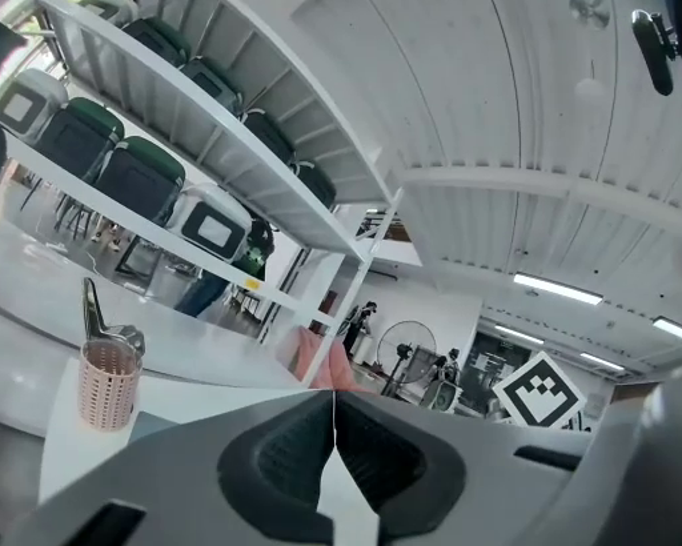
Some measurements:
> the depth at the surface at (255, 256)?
It's about 1.25 meters away.
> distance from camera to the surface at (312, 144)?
I'd say 1.15 meters.
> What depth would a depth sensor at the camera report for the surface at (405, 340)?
Depth: 2.55 meters.
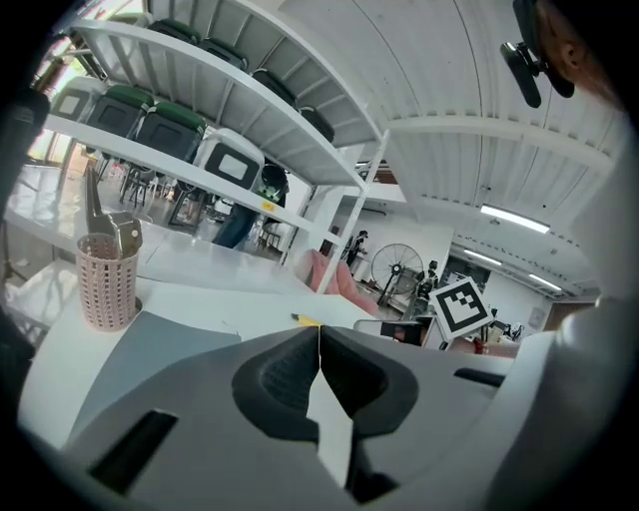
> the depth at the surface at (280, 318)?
It's about 0.33 meters away.
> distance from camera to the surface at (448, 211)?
I'd say 2.93 meters.
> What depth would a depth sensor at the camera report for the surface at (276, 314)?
Depth: 0.34 meters.
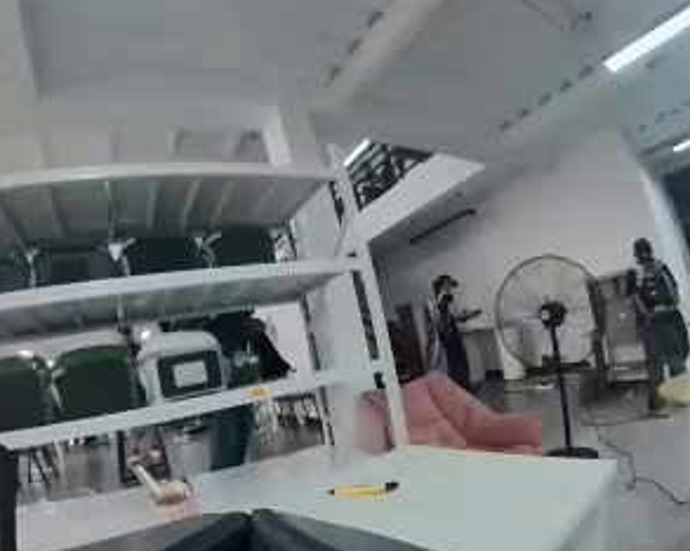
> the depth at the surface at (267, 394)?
It's about 1.17 meters away.
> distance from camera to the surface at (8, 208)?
I'd say 1.01 meters.
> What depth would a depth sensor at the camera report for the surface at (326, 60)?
Depth: 2.39 meters.
